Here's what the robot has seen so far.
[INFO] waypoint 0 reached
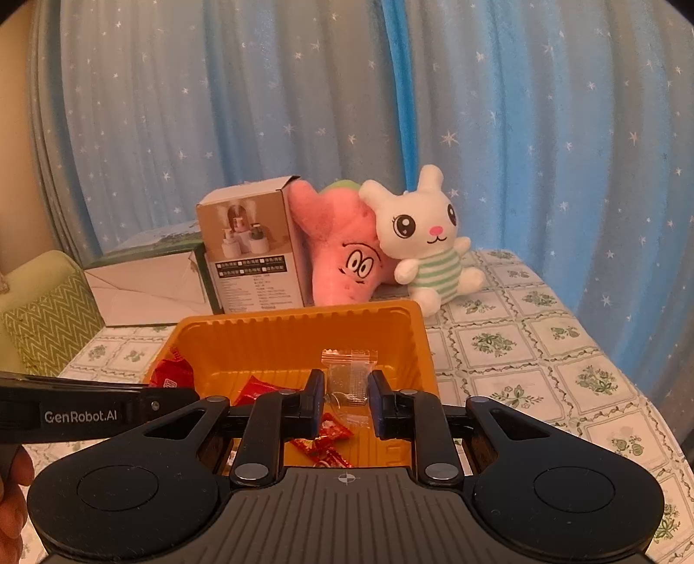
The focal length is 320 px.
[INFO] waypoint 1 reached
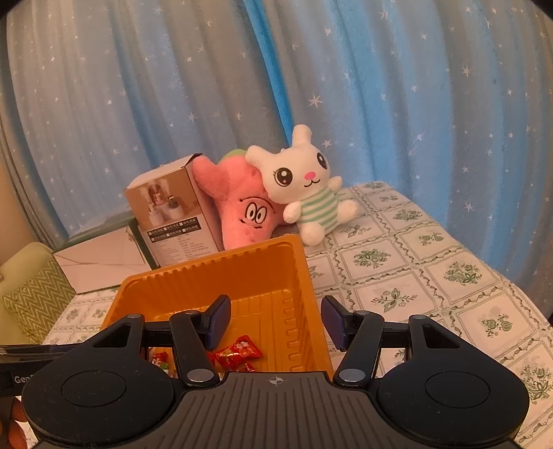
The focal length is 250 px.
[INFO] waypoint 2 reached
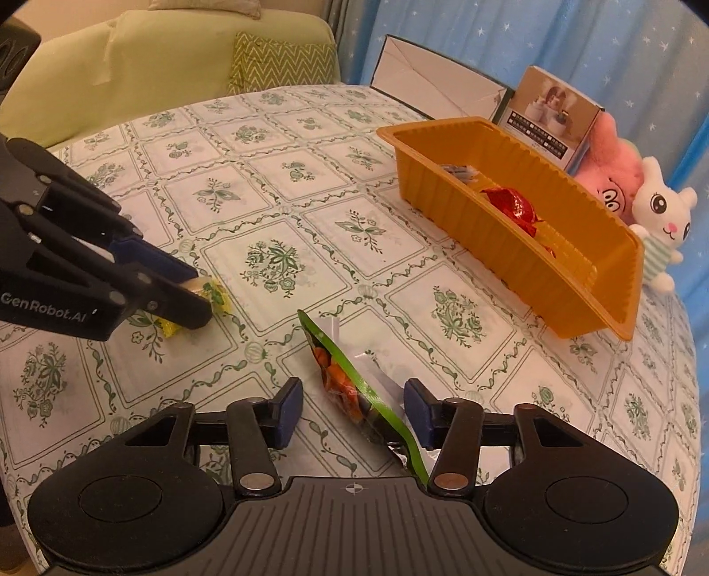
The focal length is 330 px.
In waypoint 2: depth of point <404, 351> Roughly 20.3 cm.
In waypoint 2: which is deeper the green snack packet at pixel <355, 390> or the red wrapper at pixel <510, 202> The red wrapper.
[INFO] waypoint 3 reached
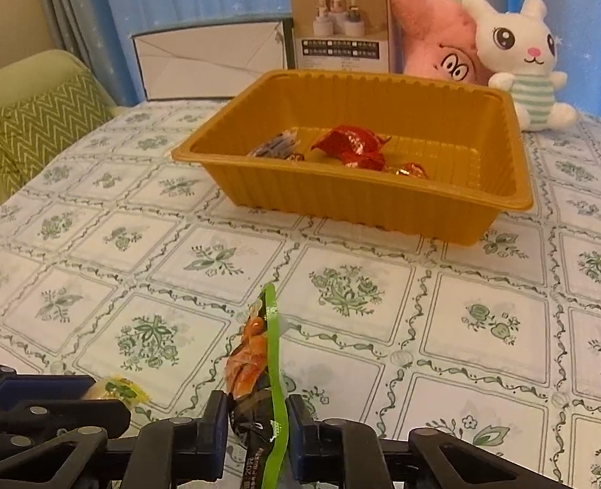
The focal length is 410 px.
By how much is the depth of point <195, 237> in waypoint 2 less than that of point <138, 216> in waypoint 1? 21.0 cm.
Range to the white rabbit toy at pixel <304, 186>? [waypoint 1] Roughly 39.1 cm.
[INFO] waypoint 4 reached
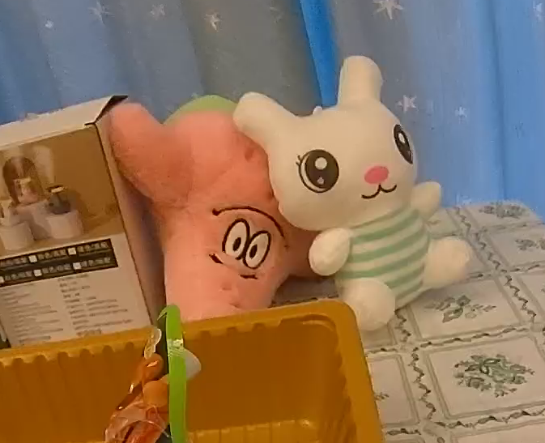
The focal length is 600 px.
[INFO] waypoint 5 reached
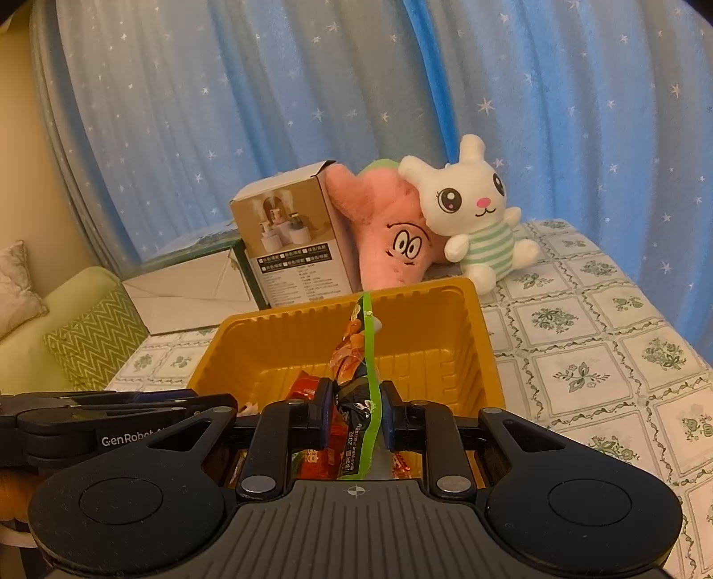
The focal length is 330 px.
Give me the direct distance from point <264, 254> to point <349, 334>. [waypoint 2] Roughly 8.5 cm.
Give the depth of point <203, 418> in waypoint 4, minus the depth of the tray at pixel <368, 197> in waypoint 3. 5.0 cm.
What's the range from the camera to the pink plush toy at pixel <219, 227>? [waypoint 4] Roughly 46.1 cm.
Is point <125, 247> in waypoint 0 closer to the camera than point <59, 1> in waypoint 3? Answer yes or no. Yes.
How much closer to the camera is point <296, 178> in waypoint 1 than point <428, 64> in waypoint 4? 20.5 cm.
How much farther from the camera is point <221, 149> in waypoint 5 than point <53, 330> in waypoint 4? 23.1 cm.
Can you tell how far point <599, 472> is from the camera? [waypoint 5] Roughly 5.0 cm.
